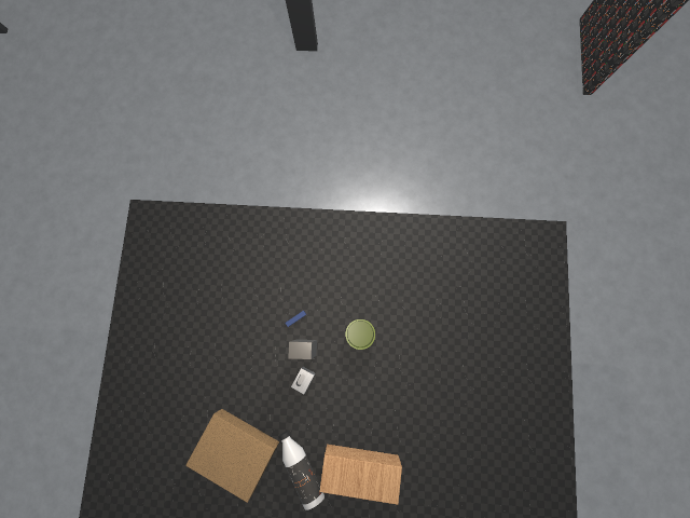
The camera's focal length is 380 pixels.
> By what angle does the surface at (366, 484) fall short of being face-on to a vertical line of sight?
0 degrees
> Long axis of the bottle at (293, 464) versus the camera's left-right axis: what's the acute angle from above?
63 degrees
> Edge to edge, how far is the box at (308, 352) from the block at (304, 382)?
3 cm
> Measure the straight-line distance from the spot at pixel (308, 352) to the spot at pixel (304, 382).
14 cm
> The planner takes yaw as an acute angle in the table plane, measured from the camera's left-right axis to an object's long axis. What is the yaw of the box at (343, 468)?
8 degrees
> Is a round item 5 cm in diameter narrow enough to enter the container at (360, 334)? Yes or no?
yes
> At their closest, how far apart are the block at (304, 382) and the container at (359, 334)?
14 cm
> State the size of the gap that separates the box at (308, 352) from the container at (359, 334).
9 cm
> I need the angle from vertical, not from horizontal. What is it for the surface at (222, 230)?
90 degrees
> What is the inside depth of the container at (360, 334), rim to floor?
6 cm
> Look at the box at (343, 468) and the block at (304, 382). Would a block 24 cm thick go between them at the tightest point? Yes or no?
no
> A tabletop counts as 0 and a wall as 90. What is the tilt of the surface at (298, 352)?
0 degrees
